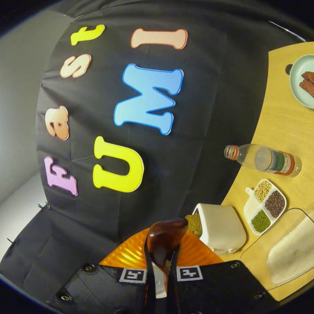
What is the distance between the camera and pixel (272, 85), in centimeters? About 38.0 cm.
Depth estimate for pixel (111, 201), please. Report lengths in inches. The depth is 33.1 in.
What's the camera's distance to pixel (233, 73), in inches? 19.4 in, roughly.
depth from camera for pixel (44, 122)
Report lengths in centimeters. I'd estimate 80.3 cm.
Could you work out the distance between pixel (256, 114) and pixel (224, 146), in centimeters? It comes to 23.0 cm.
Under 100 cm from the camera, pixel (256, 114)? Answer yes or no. yes
